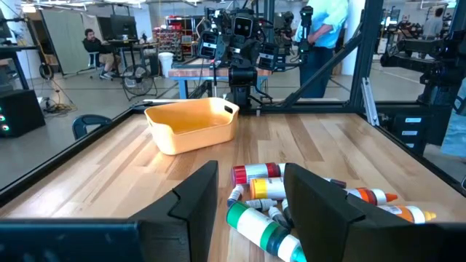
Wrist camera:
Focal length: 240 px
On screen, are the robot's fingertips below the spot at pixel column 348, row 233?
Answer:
No
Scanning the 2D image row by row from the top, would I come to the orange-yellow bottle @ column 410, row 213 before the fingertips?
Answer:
No
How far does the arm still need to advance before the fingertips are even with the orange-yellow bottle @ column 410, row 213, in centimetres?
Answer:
15 centimetres
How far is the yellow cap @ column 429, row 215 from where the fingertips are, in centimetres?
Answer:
33 centimetres
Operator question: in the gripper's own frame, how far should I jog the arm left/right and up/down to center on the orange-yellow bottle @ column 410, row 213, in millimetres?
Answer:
Right by 210 millimetres, then down by 140 millimetres
